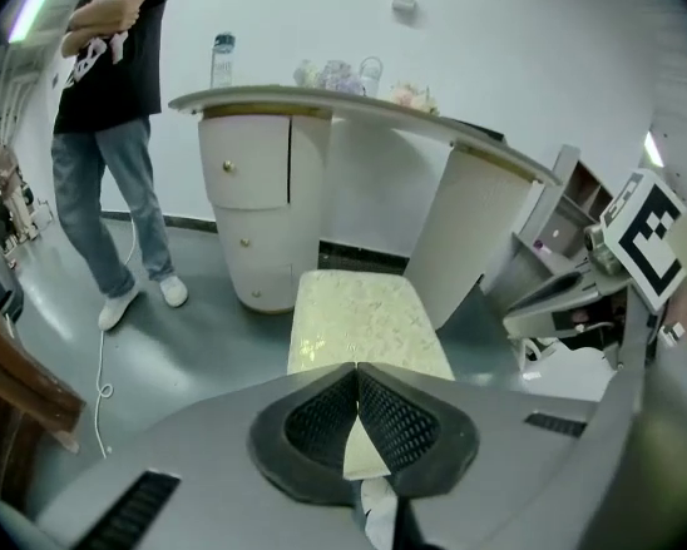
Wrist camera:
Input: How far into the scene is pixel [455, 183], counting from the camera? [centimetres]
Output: 47.1
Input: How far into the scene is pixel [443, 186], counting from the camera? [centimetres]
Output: 53.2
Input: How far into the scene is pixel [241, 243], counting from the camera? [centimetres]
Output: 54.4
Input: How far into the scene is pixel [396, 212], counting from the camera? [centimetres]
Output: 95.7
